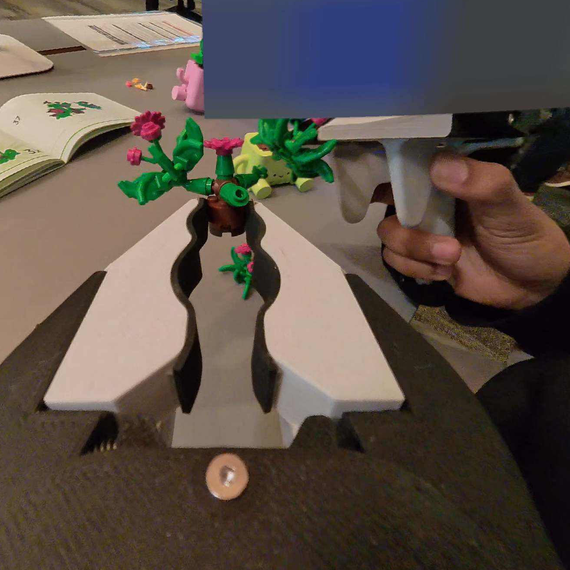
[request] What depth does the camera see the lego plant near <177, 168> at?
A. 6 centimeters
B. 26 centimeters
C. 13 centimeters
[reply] C. 13 centimeters
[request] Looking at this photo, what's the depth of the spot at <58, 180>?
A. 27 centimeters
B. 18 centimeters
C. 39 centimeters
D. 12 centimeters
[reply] A. 27 centimeters
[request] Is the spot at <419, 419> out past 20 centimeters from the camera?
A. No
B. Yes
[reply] A. No
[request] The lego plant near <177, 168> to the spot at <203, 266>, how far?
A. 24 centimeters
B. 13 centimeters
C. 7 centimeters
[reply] B. 13 centimeters
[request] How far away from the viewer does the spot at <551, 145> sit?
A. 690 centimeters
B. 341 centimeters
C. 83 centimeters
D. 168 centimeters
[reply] D. 168 centimeters
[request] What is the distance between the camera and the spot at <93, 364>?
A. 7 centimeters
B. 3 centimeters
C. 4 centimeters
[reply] A. 7 centimeters
